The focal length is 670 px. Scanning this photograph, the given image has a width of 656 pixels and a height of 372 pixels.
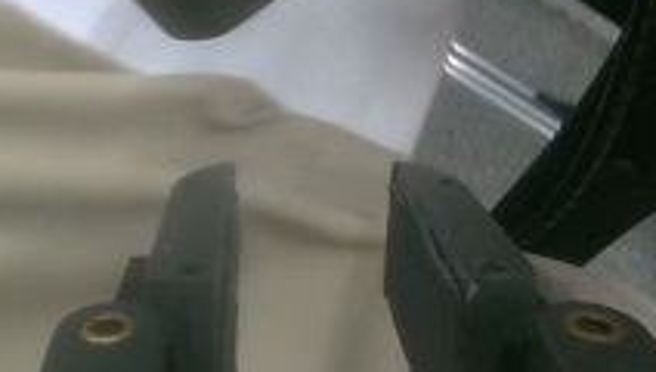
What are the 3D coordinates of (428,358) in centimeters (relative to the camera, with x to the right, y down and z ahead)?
(1.2, 2.1, 8.4)

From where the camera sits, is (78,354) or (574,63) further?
(574,63)

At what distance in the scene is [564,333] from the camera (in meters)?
0.07

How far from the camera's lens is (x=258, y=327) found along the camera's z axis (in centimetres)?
13.4

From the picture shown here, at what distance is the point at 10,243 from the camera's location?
121 mm

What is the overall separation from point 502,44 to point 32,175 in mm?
1502

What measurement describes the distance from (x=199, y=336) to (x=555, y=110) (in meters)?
1.53

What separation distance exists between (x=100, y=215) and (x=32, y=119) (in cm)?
2.4

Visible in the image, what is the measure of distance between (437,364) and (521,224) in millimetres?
374

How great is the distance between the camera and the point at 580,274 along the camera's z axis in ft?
1.30

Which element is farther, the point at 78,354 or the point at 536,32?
the point at 536,32

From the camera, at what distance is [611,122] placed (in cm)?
36.4

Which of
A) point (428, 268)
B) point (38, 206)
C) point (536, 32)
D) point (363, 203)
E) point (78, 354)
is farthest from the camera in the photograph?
point (536, 32)

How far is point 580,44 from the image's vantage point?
1673 millimetres

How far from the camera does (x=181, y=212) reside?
3.52 inches

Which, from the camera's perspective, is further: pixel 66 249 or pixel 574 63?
pixel 574 63

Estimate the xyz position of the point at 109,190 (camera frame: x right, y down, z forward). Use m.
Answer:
(-0.046, 0.001, 0.137)

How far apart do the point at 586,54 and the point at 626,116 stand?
141.7 centimetres

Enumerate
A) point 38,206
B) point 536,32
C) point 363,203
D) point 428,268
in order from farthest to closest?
point 536,32 → point 363,203 → point 38,206 → point 428,268

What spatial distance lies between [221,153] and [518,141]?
1320 millimetres

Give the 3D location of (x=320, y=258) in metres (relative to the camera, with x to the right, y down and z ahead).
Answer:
(-0.002, 0.016, 0.145)

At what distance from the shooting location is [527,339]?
7.5cm

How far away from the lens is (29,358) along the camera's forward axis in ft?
0.38
